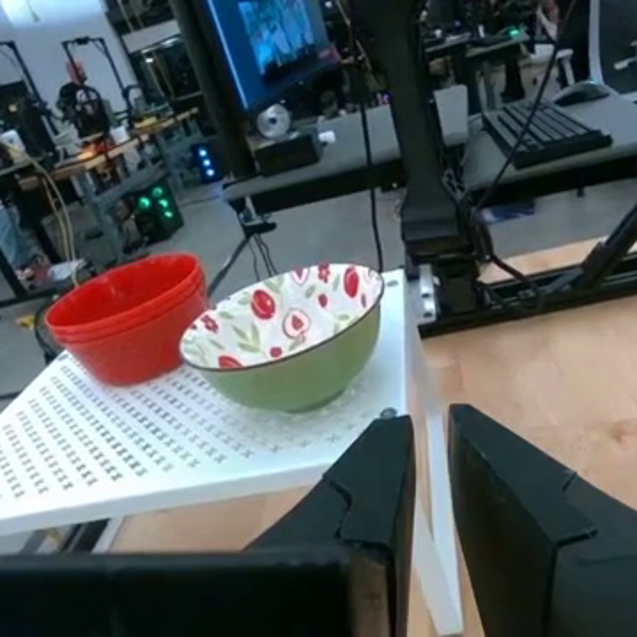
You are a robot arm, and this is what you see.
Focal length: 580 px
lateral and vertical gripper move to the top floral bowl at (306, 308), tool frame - left 5.3 centimeters, down 6.8 centimeters
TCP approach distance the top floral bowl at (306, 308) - 27.4 centimeters
